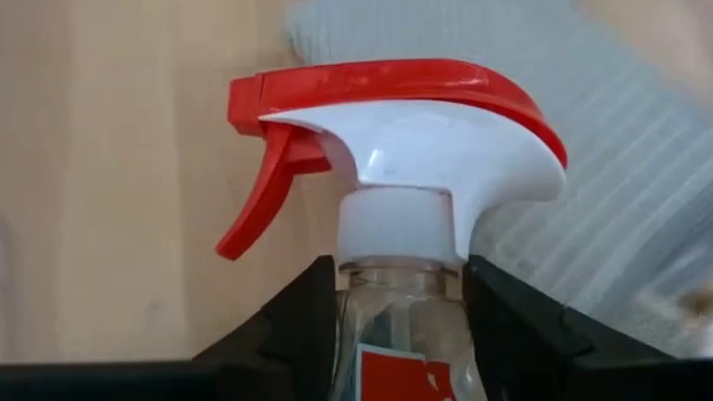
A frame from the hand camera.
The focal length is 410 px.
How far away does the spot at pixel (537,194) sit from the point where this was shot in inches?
Roughly 4.4 in from the viewpoint.
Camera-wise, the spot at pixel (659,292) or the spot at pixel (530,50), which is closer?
The spot at pixel (659,292) is closer to the camera.
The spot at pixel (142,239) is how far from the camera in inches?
I'd say 6.2 in.
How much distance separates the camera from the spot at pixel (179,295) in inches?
I'd say 6.0 in.
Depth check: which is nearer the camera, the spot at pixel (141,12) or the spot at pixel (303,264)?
The nearer one is the spot at pixel (303,264).
